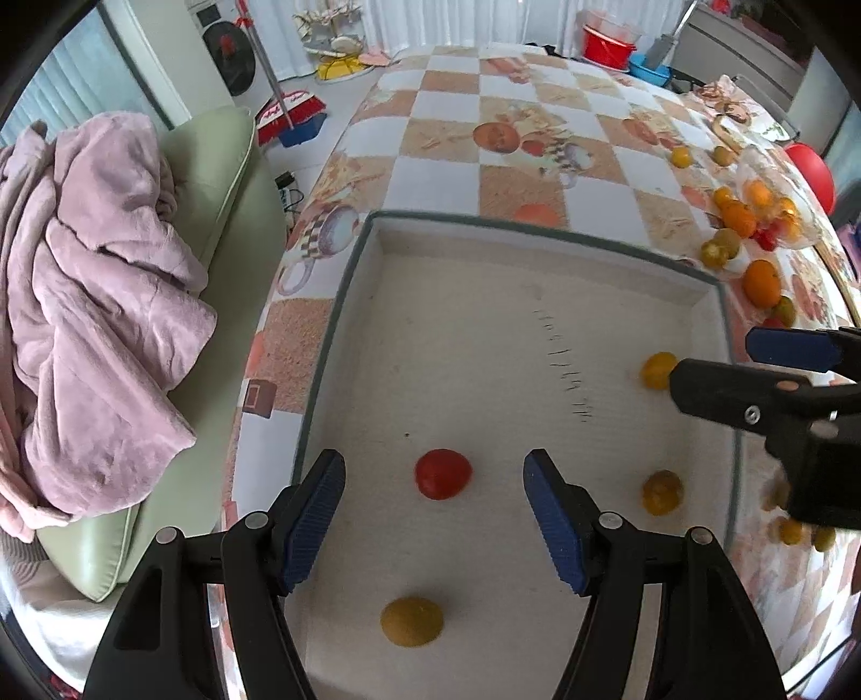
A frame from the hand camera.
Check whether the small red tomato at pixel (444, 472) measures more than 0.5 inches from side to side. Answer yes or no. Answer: yes
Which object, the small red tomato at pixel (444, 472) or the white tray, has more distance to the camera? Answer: the white tray
